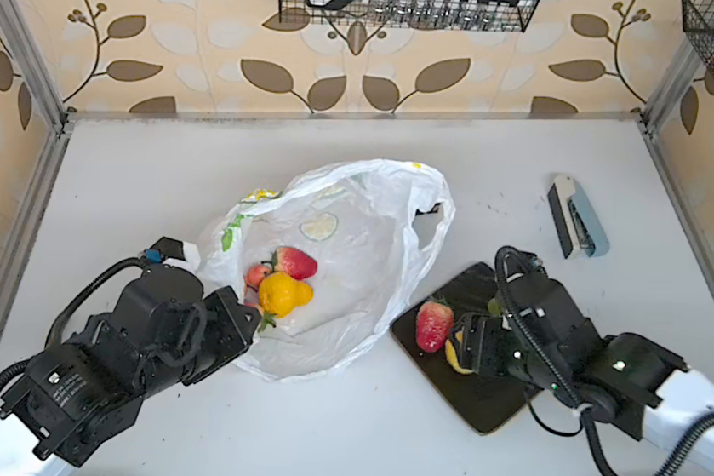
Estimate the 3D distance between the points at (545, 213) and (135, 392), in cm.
80.1
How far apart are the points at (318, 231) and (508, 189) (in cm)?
35.2
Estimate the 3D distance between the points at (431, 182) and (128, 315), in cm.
41.1
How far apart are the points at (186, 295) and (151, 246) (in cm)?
17.2
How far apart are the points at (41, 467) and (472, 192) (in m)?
0.83
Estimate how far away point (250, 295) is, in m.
0.96
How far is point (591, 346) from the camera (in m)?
0.61
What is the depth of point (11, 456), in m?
0.46
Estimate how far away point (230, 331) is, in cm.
62.0
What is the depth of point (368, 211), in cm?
85.9
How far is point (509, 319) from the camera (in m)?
0.63
